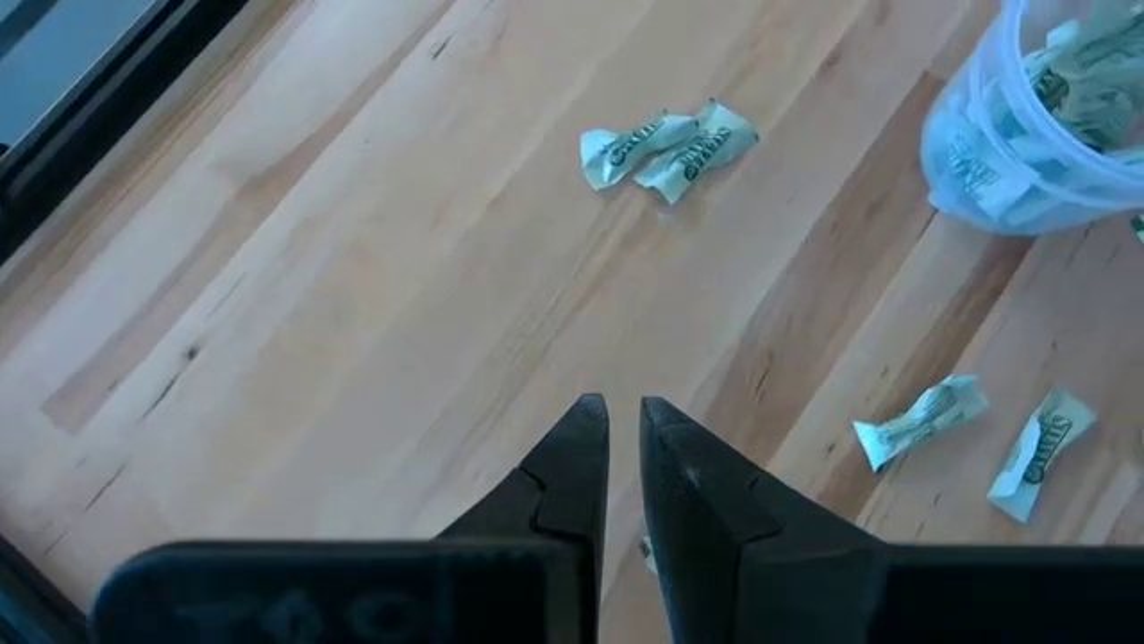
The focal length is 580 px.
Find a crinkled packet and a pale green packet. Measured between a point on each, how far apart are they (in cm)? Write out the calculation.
Crinkled packet: at (951, 403), depth ≈ 25.0 cm
Pale green packet: at (724, 136), depth ≈ 28.2 cm
Difference across the image ≈ 15.6 cm
Depth difference = 28.2 − 25.0 = 3.2 cm
Distance = √(difference across the image² + depth difference²) = √(15.6² + 3.2²) = 15.9 cm
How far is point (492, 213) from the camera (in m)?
0.288
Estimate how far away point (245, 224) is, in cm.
29.2
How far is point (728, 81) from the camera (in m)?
0.296
